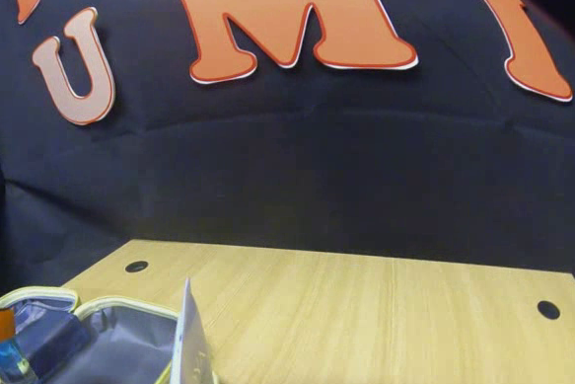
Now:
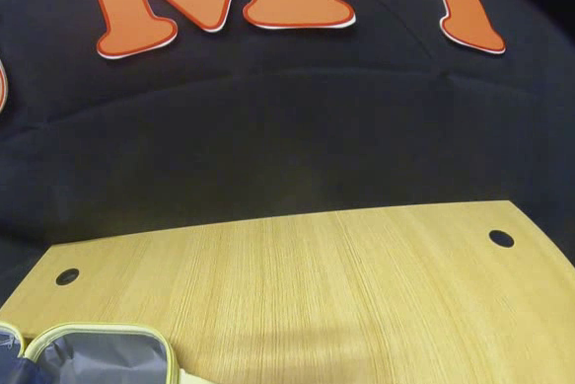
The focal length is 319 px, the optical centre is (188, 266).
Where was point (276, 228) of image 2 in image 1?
[332, 260]
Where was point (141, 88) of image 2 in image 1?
[227, 113]
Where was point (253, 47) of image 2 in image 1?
[323, 85]
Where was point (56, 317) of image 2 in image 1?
[113, 293]
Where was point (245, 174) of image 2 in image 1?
[310, 204]
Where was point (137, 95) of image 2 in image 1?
[223, 119]
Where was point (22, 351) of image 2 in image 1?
[73, 310]
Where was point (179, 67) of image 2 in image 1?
[258, 97]
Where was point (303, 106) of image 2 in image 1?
[367, 145]
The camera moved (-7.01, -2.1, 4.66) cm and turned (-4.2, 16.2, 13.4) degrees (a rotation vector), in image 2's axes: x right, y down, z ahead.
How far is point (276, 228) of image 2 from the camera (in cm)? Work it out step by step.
Match in image 1: (332, 260)
Lens distortion: too large to triangulate
Estimated depth ≈ 56.6 cm
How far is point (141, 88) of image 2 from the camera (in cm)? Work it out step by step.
Match in image 1: (227, 113)
Lens distortion: too large to triangulate
Estimated depth ≈ 40.3 cm
